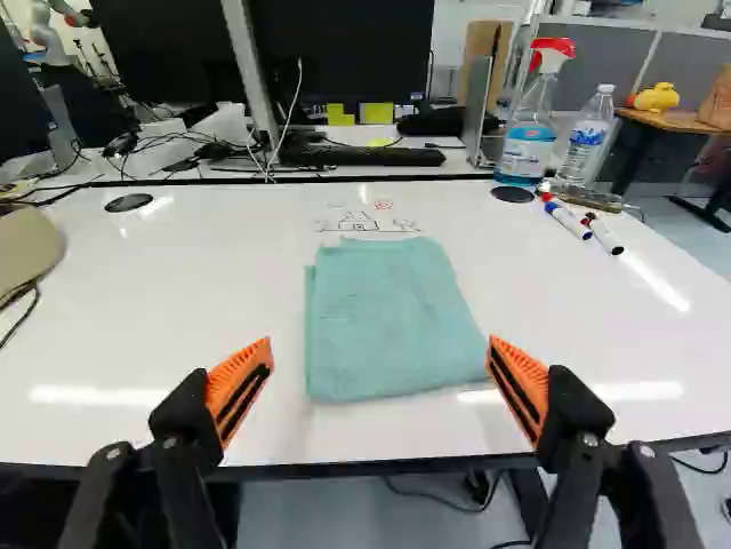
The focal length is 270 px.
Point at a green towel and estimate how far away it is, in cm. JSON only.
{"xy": [388, 319], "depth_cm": 30.5}
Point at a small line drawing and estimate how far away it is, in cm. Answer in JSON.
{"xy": [368, 222], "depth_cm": 50.8}
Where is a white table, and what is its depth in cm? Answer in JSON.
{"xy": [150, 331], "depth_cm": 29.9}
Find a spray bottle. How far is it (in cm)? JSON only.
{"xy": [532, 119], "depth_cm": 56.7}
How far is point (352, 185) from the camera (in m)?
0.649
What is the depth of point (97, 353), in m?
0.273
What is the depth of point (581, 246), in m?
0.443
